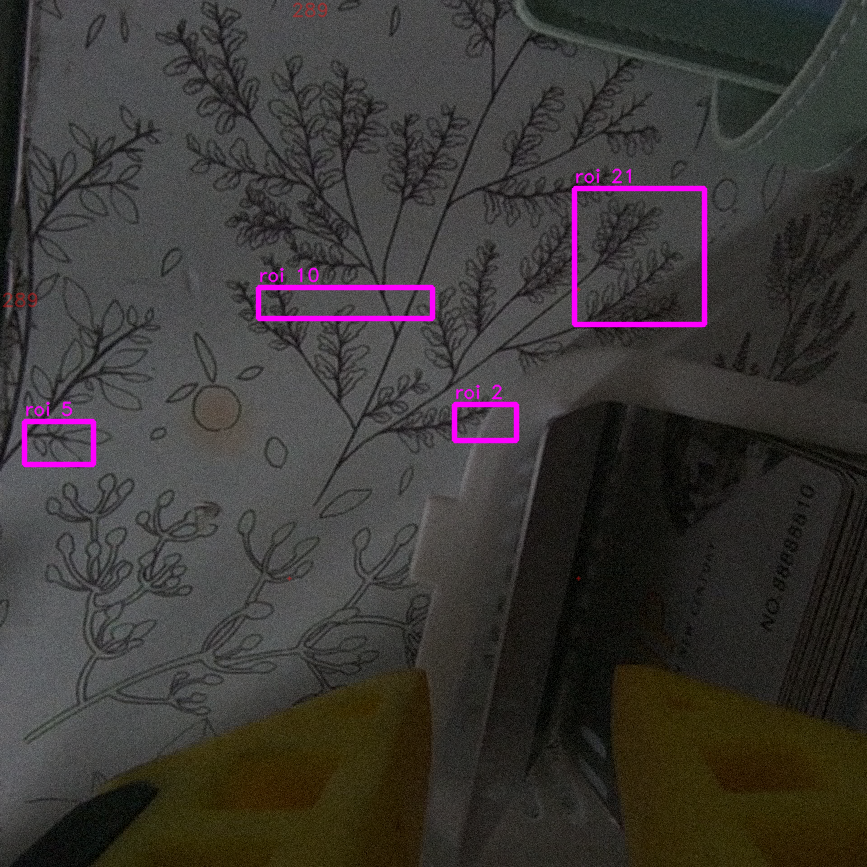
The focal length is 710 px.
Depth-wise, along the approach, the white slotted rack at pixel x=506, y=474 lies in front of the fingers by 2.2 cm.
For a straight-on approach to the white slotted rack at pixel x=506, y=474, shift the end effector 0.2 cm to the left and 2.2 cm up.
